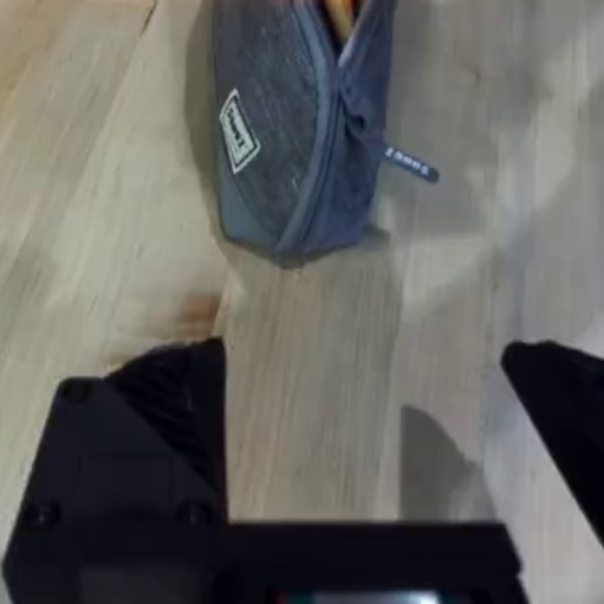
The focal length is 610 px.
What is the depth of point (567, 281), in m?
0.334
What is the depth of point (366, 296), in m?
0.319
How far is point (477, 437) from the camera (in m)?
0.294
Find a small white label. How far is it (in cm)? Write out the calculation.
Position in the image: (242, 143)
Endpoints: (229, 94), (247, 164)
Size in the image = √((247 − 229)² + (164 − 94)²) = 72 px
True size ≈ 3.7 cm
Distance from the camera = focal length × true size ÷ size in the image = 610 × 3.7 ÷ 72 = 31.3 cm
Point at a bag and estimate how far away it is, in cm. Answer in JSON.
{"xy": [302, 91], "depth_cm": 26.0}
